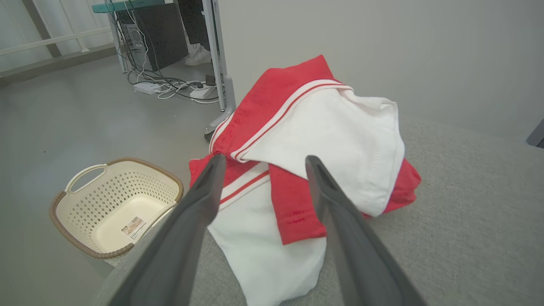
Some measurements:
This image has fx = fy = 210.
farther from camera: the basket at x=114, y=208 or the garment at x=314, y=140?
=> basket
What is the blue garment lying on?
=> It's red and white, on a grey surface.
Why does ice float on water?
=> Ice is less dense than liquid water.
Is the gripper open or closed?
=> It's open.
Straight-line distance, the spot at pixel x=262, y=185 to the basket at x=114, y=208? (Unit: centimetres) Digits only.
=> 68.9
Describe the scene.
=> Two dark gripper fingers reach over a crumpled piece of clothing lying on a grey surface. A plastic basket with handles sits to the left. In the background there are cables on the floor near some equipment and a pale wall or panel.
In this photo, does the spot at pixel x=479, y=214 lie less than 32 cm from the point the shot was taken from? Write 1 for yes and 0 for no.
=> 1
